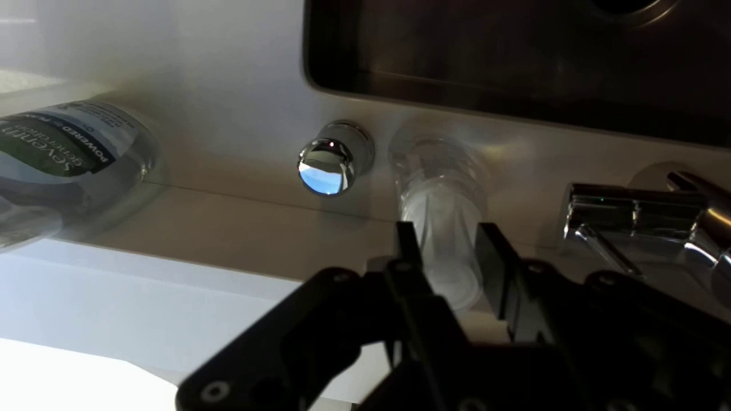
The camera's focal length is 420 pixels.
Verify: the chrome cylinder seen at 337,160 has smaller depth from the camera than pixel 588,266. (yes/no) yes
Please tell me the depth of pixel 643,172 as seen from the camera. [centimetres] 31.3 cm
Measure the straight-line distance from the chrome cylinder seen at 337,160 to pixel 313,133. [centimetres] 6.6 cm
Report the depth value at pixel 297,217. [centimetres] 33.9 cm
